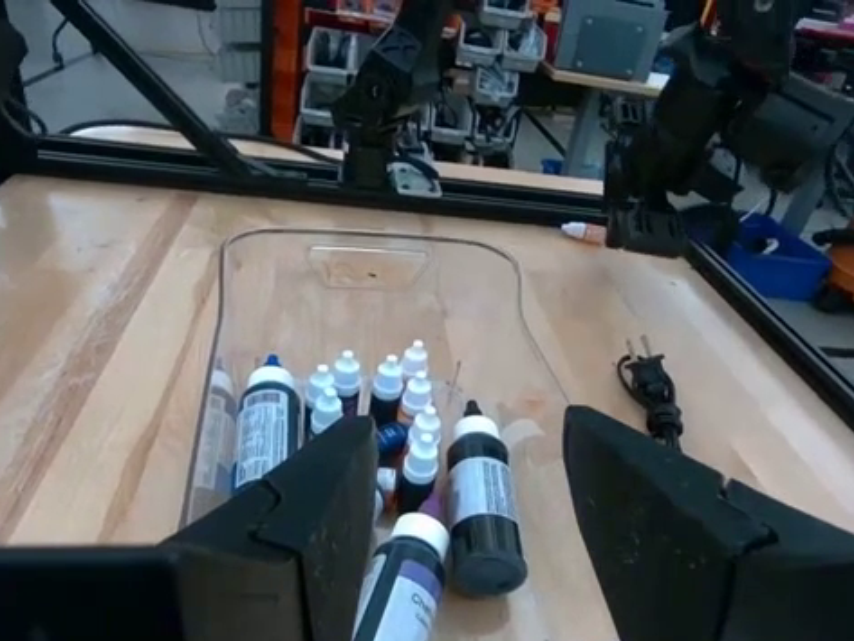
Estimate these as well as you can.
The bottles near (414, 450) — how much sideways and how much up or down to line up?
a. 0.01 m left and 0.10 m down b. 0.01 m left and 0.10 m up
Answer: a.
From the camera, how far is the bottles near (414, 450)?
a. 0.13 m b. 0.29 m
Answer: b.
